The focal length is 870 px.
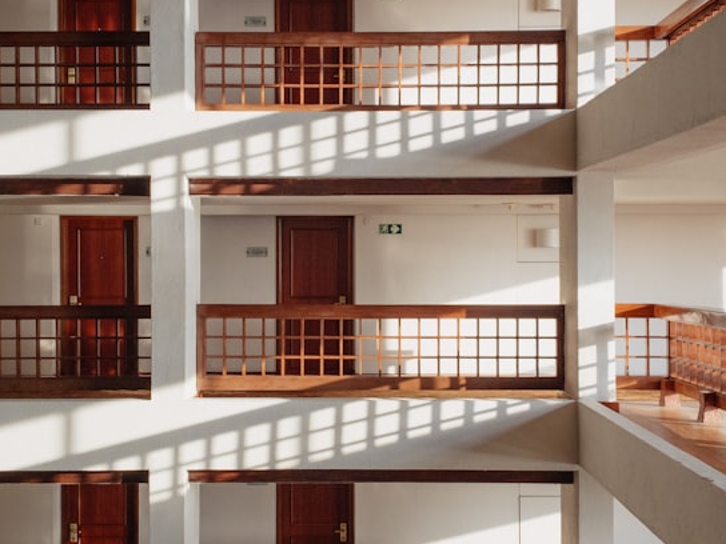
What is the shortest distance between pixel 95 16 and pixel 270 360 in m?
3.85

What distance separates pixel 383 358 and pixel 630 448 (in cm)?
364

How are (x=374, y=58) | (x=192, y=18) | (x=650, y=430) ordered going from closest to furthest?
(x=650, y=430), (x=192, y=18), (x=374, y=58)

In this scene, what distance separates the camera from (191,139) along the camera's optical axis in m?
6.57

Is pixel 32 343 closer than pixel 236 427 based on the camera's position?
No

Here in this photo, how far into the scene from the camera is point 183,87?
6570 millimetres

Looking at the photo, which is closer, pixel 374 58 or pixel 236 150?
pixel 236 150

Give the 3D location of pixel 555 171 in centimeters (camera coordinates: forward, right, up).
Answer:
(667, 147, 77)

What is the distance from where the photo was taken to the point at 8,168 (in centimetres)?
656

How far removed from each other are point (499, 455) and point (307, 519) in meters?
3.10

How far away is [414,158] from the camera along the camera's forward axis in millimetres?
6698

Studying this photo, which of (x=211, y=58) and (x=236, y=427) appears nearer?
(x=236, y=427)

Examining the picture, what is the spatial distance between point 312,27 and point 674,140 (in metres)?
4.95

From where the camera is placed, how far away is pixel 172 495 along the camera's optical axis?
21.5 feet

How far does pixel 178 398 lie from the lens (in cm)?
656

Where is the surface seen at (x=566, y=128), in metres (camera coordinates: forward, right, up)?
(6.67, 1.55, 1.09)

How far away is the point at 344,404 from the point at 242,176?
1908 mm

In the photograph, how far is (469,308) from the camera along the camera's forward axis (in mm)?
6795

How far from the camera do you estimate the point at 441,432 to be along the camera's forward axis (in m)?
6.67

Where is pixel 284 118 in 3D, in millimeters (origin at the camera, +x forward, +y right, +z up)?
(6634, -595, 1171)

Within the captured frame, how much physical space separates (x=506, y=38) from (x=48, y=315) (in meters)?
4.21

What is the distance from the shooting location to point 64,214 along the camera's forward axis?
28.2 feet

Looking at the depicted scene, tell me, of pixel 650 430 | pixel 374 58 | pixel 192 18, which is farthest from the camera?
pixel 374 58
